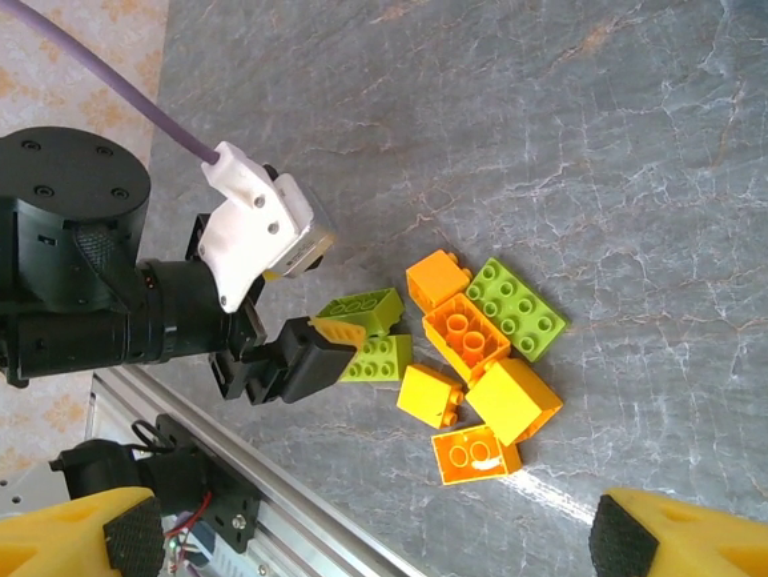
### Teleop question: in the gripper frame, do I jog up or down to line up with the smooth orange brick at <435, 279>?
down

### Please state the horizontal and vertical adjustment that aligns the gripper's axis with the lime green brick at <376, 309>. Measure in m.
right 0.001 meters; down 0.081 meters

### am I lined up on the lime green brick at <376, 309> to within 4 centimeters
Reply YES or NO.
NO

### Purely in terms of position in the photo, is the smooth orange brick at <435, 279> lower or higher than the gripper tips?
higher

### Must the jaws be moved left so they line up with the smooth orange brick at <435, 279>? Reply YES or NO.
NO

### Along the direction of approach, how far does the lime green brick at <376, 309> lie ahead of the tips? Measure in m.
0.257 meters

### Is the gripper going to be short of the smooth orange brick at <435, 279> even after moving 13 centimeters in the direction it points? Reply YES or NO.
YES

